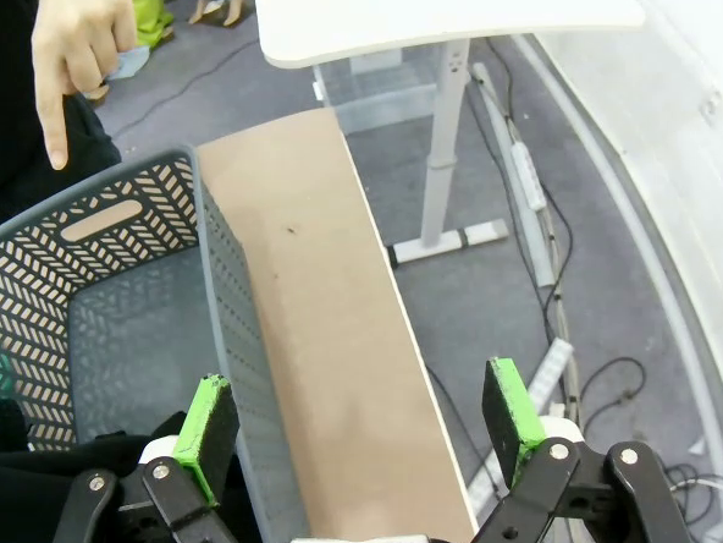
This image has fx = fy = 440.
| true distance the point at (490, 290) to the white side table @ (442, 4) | 91.5 centimetres |
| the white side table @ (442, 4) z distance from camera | 53.7 centimetres |
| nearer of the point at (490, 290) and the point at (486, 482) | The point at (486, 482) |
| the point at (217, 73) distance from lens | 177.3 centimetres |
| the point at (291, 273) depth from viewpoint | 38.2 centimetres |
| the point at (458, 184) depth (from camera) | 145.7 centimetres |
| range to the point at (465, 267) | 133.3 centimetres |
